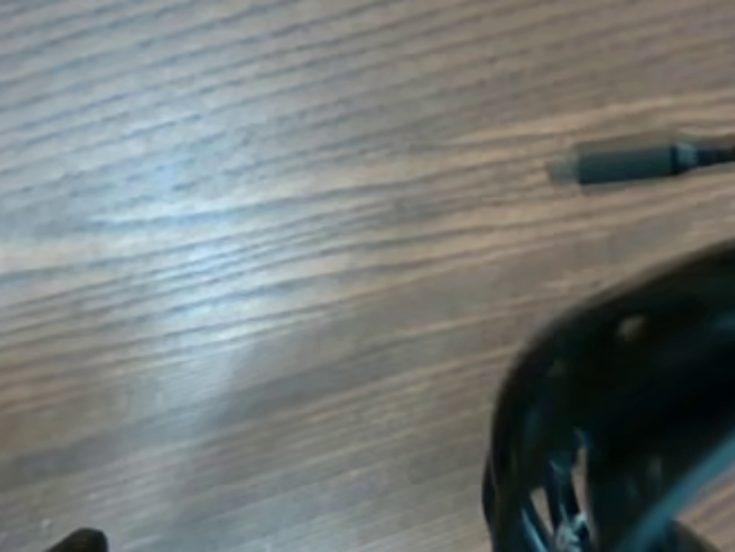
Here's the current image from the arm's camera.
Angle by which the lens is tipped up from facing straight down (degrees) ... 20
